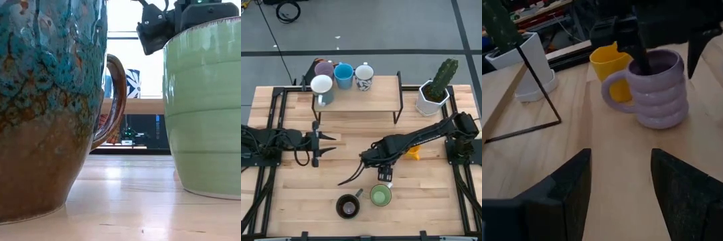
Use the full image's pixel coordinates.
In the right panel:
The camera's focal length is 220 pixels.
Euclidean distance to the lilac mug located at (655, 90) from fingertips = 8 inches
